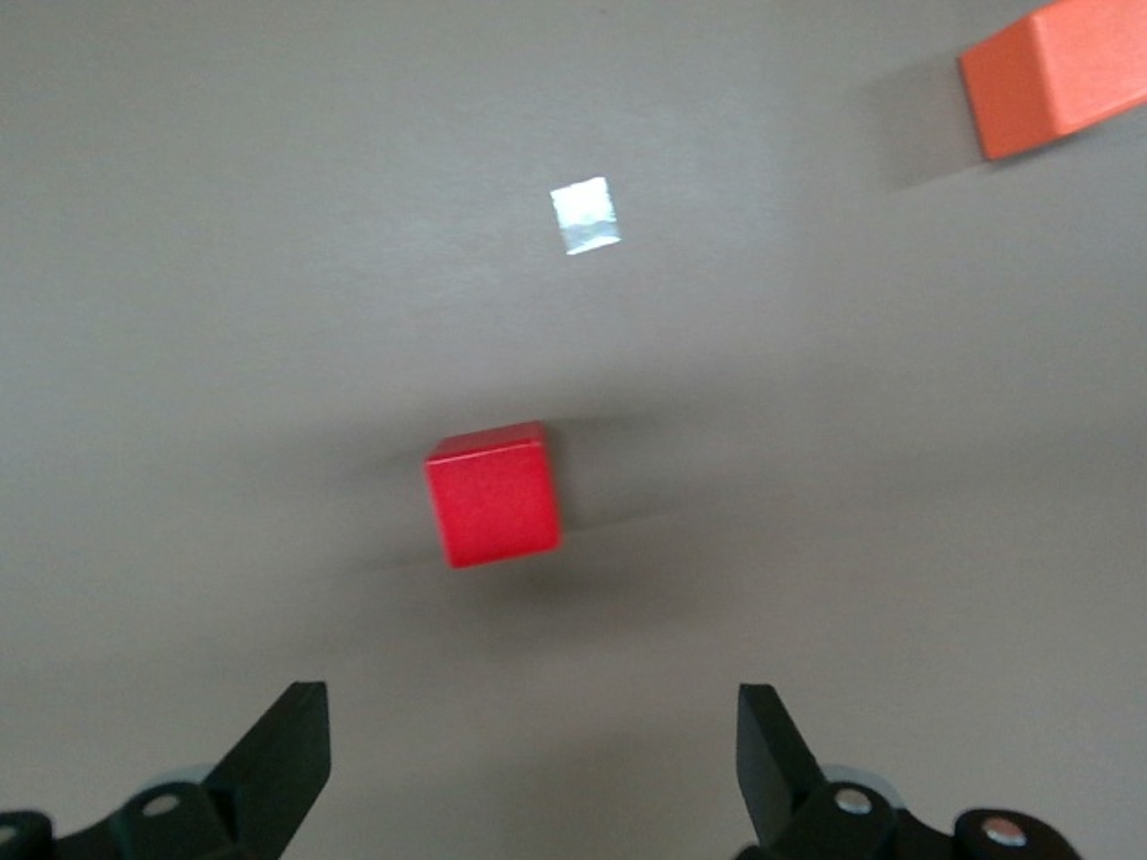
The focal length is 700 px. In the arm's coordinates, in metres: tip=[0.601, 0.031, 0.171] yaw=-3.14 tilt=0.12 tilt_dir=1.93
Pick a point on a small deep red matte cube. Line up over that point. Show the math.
Small deep red matte cube: at (491, 482)
Where the gripper would land: (541, 523)
Offset right in the picture ≈ -0.020 m
Offset up in the picture ≈ 0.018 m
Picture right, in the arm's axes = (cos(yaw), sin(yaw)) = (cos(-3.14), sin(-3.14)) = (-1.000, -0.002)
Picture up, in the arm's axes = (-sin(yaw), cos(yaw)) = (0.002, -1.000)
Move = offset right * picture right + offset up * picture up = -0.020 * (-1.000, -0.002) + 0.018 * (0.002, -1.000) = (0.020, -0.018) m
Goal = tip + move = (0.601, 0.031) + (0.020, -0.018) = (0.621, 0.013) m
Distance to move = sqrt(0.020^2 + (-0.018)^2) = 0.027 m
Lined up already (within 0.02 m)? 0.027 >= 0.02, so no
